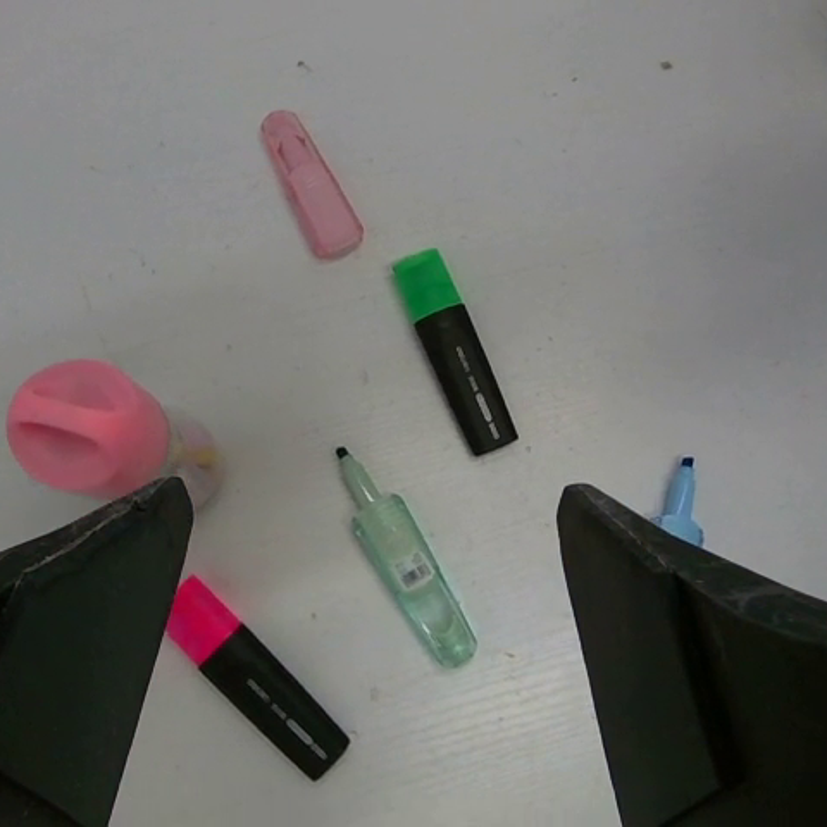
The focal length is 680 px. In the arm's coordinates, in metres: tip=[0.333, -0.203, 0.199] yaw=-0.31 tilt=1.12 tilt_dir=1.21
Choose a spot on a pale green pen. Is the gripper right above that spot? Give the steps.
Pale green pen: at (412, 565)
Where the gripper would land: (348, 540)
Error right in the image ≈ 0.029 m
Error up in the image ≈ -0.012 m
Image right, in the arm's axes = (cos(yaw), sin(yaw)) = (cos(-0.31), sin(-0.31)) = (0.952, -0.305)
Image up, in the arm's axes = (-sin(yaw), cos(yaw)) = (0.305, 0.952)
Move = error right · image right + error up · image up = 0.029 · (0.952, -0.305) + (-0.012) · (0.305, 0.952) = (0.024, -0.020) m
New position = tip + move = (0.333, -0.203) + (0.024, -0.020) = (0.357, -0.223) m
Length of the move = √(0.024² + (-0.020)²) = 0.031 m
Lined up (within 0.02 m)? 0.031 ≥ 0.02, so no
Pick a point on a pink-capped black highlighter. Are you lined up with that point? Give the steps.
Pink-capped black highlighter: at (257, 677)
Where the gripper would land: (348, 540)
Error right in the image ≈ -0.039 m
Error up in the image ≈ -0.062 m
Image right, in the arm's axes = (cos(yaw), sin(yaw)) = (cos(-0.31), sin(-0.31)) = (0.952, -0.305)
Image up, in the arm's axes = (-sin(yaw), cos(yaw)) = (0.305, 0.952)
Move = error right · image right + error up · image up = -0.039 · (0.952, -0.305) + (-0.062) · (0.305, 0.952) = (-0.056, -0.047) m
New position = tip + move = (0.333, -0.203) + (-0.056, -0.047) = (0.277, -0.250) m
Length of the move = √((-0.056)² + (-0.047)²) = 0.073 m
Lined up (within 0.02 m)? 0.073 ≥ 0.02, so no
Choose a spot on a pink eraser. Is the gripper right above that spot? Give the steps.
Pink eraser: at (309, 207)
Where the gripper would land: (348, 540)
Error right in the image ≈ -0.024 m
Error up in the image ≈ 0.164 m
Image right, in the arm's axes = (cos(yaw), sin(yaw)) = (cos(-0.31), sin(-0.31)) = (0.952, -0.305)
Image up, in the arm's axes = (-sin(yaw), cos(yaw)) = (0.305, 0.952)
Move = error right · image right + error up · image up = -0.024 · (0.952, -0.305) + 0.164 · (0.305, 0.952) = (0.027, 0.163) m
New position = tip + move = (0.333, -0.203) + (0.027, 0.163) = (0.360, -0.040) m
Length of the move = √(0.027² + 0.163²) = 0.165 m
Lined up (within 0.02 m)? 0.165 ≥ 0.02, so no
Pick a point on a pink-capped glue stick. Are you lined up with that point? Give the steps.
Pink-capped glue stick: at (90, 433)
Where the gripper would land: (348, 540)
Error right in the image ≈ -0.080 m
Error up in the image ≈ 0.023 m
Image right, in the arm's axes = (cos(yaw), sin(yaw)) = (cos(-0.31), sin(-0.31)) = (0.952, -0.305)
Image up, in the arm's axes = (-sin(yaw), cos(yaw)) = (0.305, 0.952)
Move = error right · image right + error up · image up = -0.080 · (0.952, -0.305) + 0.023 · (0.305, 0.952) = (-0.069, 0.046) m
New position = tip + move = (0.333, -0.203) + (-0.069, 0.046) = (0.264, -0.157) m
Length of the move = √((-0.069)² + 0.046²) = 0.083 m
Lined up (within 0.02 m)? 0.083 ≥ 0.02, so no
